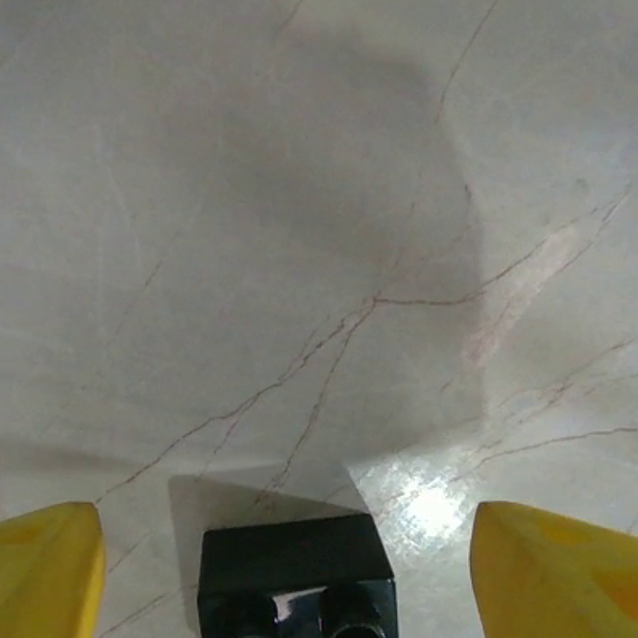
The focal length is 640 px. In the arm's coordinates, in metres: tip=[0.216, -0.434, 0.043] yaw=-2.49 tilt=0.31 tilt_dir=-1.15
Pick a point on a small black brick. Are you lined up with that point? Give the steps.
Small black brick: pixel (294, 601)
Where the gripper would land: (276, 473)
Gap right in the image ~ 0.002 m
Gap up in the image ~ -0.013 m
Image right, in the arm's axes = (cos(yaw), sin(yaw)) = (cos(-2.49), sin(-2.49)) = (-0.795, -0.606)
Image up, in the arm's axes = (-sin(yaw), cos(yaw)) = (0.606, -0.795)
Move = gap right * image right + gap up * image up = 0.002 * (-0.795, -0.606) + (-0.013) * (0.606, -0.795) = (-0.009, 0.009) m
Goal = tip + move = (0.216, -0.434) + (-0.009, 0.009) = (0.207, -0.425) m
Distance to move = sqrt((-0.009)**2 + 0.009**2) = 0.013 m
Lined up (within 0.02 m)? 0.013 < 0.02, so yes
